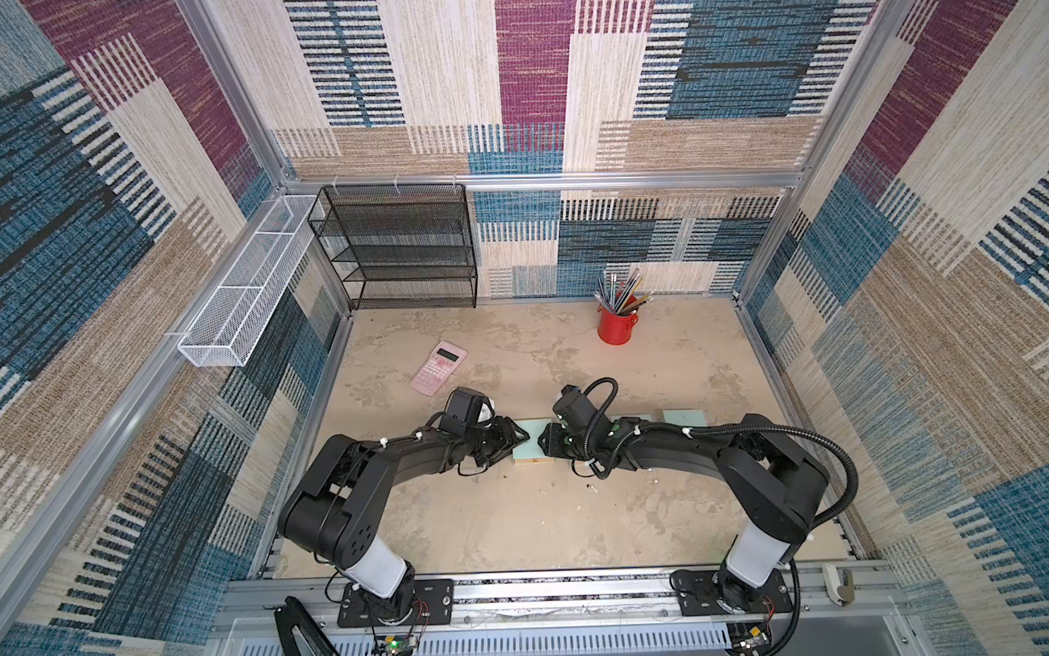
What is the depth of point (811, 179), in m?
0.949
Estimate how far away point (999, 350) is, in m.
0.581
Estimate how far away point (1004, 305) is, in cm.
57.4
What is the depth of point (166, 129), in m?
0.652
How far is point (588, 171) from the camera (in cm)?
96.0
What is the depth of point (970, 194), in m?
0.614
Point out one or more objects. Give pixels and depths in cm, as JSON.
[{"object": "black wire shelf rack", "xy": [391, 242], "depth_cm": 110.1}, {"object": "red pencil cup", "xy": [614, 329], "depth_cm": 111.2}, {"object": "pink calculator", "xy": [446, 358], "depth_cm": 108.0}, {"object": "pencils bundle in cup", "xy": [621, 299], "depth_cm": 109.0}]
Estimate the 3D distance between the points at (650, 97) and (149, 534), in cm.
114.6
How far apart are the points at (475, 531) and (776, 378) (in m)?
0.862
